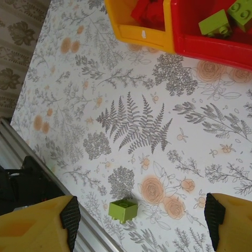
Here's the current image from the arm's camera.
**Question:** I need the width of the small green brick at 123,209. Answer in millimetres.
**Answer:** 43 millimetres or so.

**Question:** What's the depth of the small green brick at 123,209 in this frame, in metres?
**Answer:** The camera is 0.294 metres from the small green brick at 123,209.

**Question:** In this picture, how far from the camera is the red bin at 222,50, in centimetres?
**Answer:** The camera is 22.9 centimetres from the red bin at 222,50.

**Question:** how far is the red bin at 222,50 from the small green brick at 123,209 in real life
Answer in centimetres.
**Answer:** 24.5 centimetres

